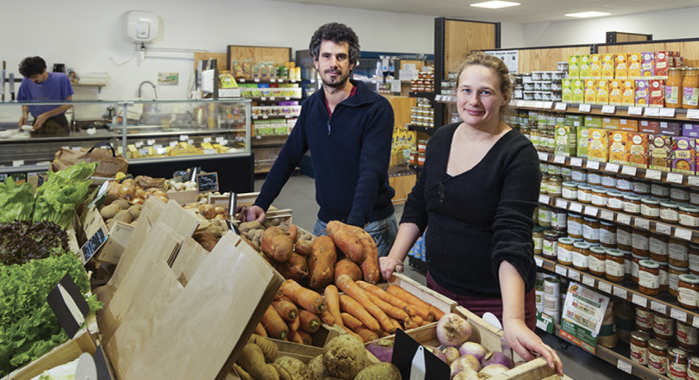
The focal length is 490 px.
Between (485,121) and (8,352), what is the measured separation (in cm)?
142

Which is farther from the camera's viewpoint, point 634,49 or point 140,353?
point 634,49

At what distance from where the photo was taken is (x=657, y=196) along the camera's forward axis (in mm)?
2867

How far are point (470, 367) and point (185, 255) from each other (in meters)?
0.76

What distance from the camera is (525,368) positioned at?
1.08 metres

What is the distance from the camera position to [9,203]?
6.54ft

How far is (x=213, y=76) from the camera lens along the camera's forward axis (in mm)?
6625

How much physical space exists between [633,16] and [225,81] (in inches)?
396

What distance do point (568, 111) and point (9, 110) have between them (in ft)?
15.3

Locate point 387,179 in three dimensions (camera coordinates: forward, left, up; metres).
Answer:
(2.27, -0.17, 0.05)

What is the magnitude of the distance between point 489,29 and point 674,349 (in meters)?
2.98

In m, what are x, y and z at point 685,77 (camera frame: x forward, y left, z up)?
(2.66, -1.83, 0.61)

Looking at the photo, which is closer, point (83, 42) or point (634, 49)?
point (634, 49)

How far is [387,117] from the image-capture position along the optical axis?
215 cm

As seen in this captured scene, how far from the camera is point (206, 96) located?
7.03 metres

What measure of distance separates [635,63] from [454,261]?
208 cm

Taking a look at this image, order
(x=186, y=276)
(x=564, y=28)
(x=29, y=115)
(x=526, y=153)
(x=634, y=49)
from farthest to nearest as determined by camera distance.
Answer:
(x=564, y=28) → (x=29, y=115) → (x=634, y=49) → (x=526, y=153) → (x=186, y=276)

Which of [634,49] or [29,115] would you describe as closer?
[634,49]

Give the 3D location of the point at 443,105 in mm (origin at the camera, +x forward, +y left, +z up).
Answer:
(4324, -828, 749)

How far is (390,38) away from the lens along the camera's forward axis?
36.9 feet

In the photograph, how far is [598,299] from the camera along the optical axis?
10.4 feet

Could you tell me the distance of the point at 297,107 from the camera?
955 centimetres

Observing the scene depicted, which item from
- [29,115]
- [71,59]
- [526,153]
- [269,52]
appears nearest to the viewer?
[526,153]
